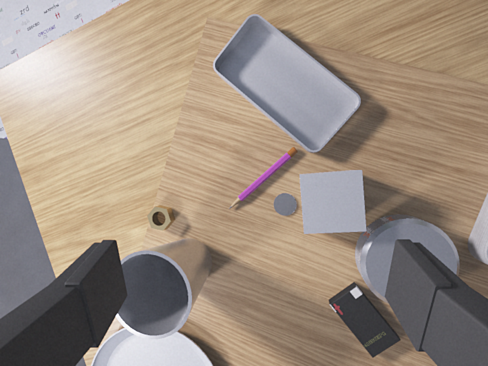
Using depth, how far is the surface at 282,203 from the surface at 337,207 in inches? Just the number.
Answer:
2.9
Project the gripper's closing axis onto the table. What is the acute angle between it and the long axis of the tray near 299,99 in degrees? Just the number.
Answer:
42
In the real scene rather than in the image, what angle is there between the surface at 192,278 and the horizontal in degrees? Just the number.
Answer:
83
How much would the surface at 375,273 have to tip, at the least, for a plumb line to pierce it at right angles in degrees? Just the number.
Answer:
0
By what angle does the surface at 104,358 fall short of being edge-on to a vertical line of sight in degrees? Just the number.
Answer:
63
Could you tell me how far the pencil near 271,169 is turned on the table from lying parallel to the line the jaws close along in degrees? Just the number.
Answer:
41
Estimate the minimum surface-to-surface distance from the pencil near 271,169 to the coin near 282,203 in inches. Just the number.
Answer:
0.8
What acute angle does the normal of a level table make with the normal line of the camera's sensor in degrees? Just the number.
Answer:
11
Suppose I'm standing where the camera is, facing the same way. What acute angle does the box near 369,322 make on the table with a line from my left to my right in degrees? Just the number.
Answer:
50
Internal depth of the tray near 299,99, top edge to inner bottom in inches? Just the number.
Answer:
0.7
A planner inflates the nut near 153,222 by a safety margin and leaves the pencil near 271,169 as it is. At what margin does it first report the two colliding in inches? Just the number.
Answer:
2.6
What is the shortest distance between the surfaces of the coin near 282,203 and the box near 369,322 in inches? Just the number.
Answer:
3.8
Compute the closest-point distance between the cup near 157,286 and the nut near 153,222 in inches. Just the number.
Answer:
0.7
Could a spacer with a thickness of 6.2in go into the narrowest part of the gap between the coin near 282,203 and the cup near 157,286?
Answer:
nope
